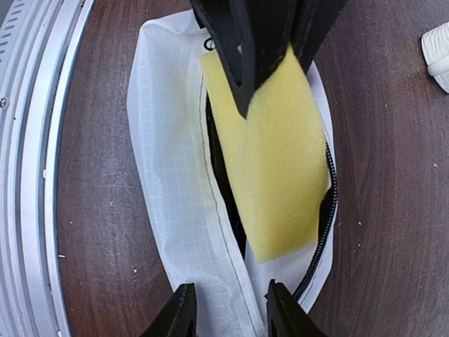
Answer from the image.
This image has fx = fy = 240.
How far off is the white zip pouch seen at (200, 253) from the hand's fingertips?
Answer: Around 0.023m, I'd say.
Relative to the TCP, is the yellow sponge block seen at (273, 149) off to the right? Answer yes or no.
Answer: yes
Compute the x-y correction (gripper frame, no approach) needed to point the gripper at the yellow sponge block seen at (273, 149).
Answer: It's 0.013m right and 0.063m up in the gripper's frame.
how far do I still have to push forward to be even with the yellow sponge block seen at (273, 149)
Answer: 0.006m along the approach axis.
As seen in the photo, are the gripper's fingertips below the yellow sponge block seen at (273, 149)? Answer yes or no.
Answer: Yes.
